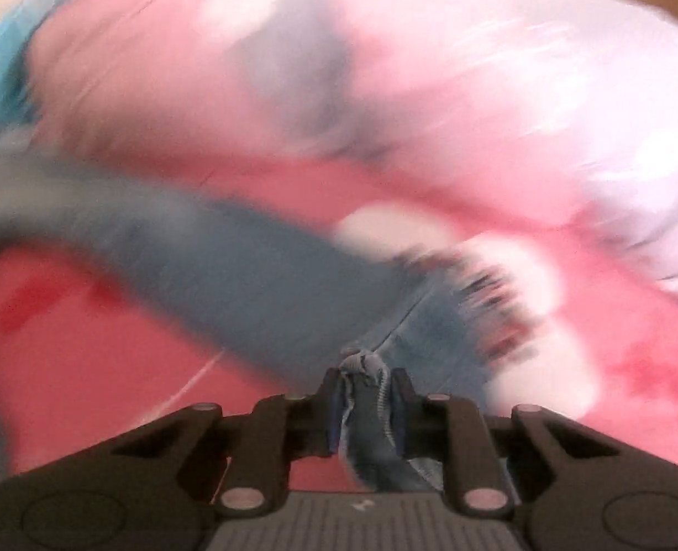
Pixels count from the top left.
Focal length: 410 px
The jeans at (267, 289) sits 27.7 centimetres from the camera.
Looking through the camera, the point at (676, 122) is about 23.3 centimetres away.
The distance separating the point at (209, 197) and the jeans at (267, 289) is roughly 13.5 centimetres.
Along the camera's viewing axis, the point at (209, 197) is 36.0 centimetres out.
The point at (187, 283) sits 27.3 centimetres from the camera.
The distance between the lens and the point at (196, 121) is 37.8 centimetres.
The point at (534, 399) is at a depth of 22.8 centimetres.
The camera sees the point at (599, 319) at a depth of 29.6 centimetres.
